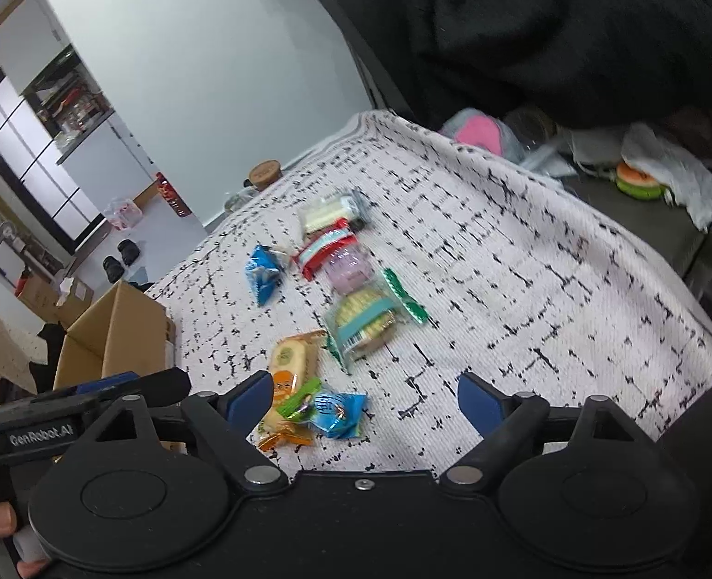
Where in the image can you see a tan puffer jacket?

I don't see a tan puffer jacket.

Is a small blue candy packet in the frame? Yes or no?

Yes.

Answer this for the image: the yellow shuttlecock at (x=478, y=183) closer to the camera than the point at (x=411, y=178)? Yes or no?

The camera can't see the yellow shuttlecock from here.

